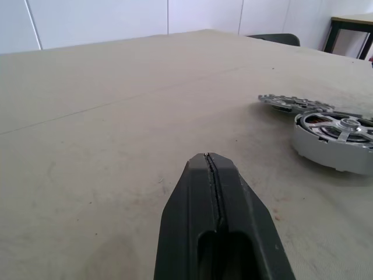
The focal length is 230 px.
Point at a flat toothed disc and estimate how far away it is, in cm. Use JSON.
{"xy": [294, 104], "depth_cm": 27.3}
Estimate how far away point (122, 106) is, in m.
0.31
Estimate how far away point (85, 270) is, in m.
0.12
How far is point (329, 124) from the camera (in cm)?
21.4
